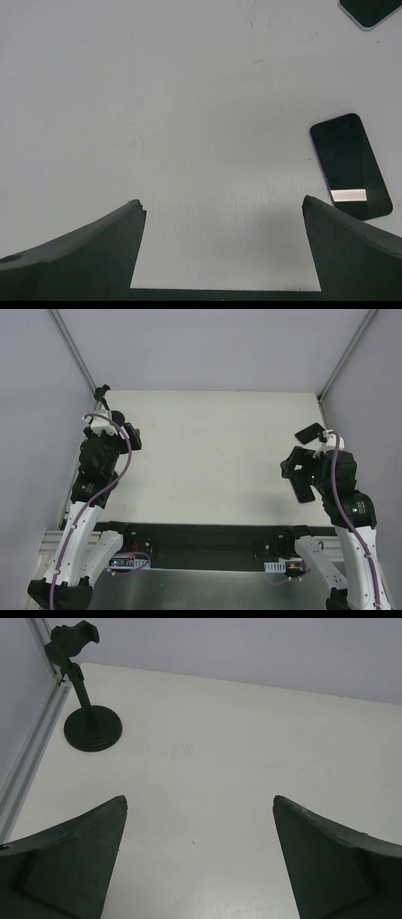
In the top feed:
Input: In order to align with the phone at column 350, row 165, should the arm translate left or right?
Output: right
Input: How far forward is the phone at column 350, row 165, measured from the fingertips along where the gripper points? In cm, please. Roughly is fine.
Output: 16
